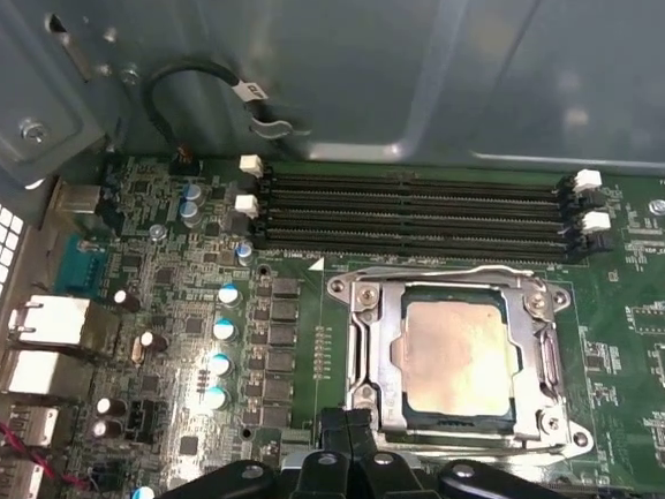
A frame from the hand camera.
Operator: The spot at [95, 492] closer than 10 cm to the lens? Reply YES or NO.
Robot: NO.
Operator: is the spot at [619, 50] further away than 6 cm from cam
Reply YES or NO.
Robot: YES.
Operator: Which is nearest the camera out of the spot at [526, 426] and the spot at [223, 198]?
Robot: spot at [526, 426]
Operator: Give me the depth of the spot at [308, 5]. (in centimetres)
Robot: 14.6
